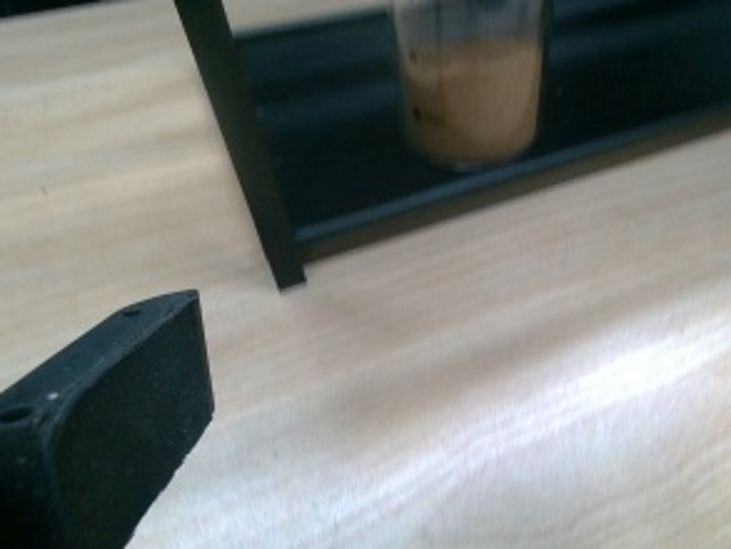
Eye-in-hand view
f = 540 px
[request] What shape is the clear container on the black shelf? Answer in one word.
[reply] Cylindrical
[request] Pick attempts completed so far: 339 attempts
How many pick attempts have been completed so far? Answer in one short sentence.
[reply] So far, 339 pick attempts have been completed.
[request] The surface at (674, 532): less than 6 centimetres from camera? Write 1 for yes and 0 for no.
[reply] 0
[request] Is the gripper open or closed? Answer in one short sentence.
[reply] Only one finger of the gripper is clearly in view, so I can't tell whether it is open or closed.
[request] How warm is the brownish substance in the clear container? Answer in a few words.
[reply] Can't tell from the photo.
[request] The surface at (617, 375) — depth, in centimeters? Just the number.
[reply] 16.8
